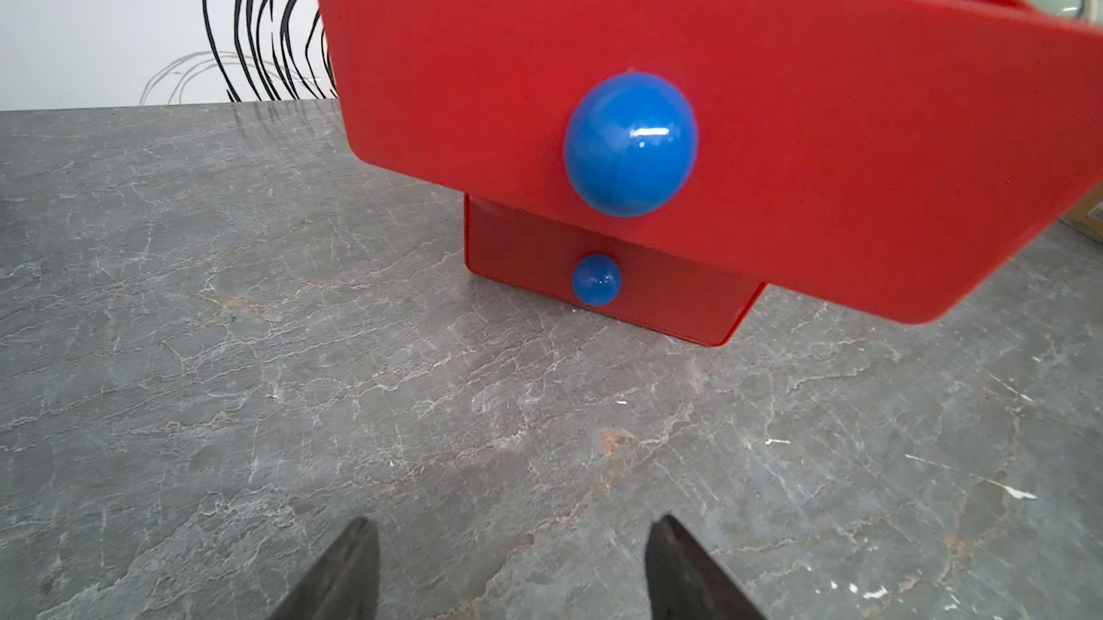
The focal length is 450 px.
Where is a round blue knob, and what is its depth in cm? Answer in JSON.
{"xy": [632, 131], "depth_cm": 9.6}
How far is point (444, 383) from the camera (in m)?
0.27
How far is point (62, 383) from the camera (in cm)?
25.1
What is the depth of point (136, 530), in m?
0.21
